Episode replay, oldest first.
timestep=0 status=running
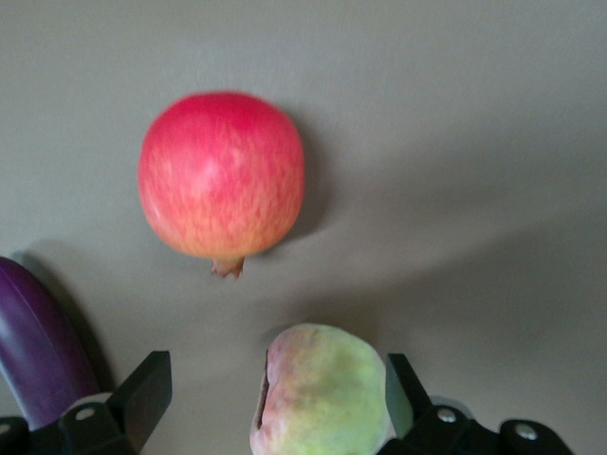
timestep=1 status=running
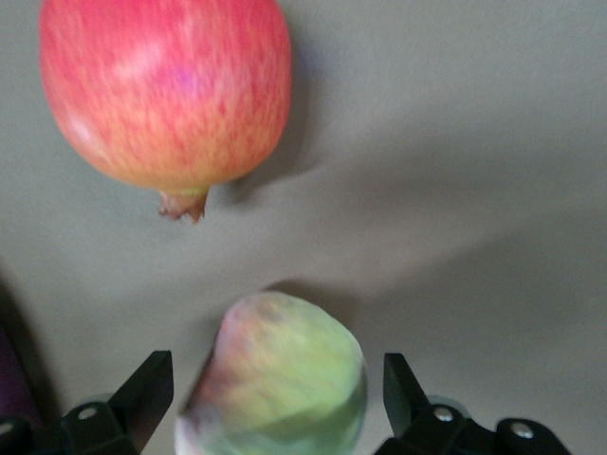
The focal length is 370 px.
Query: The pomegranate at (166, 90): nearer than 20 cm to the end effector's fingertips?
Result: yes
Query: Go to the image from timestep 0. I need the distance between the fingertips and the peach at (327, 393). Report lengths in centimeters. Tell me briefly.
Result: I estimate 2.4 cm.
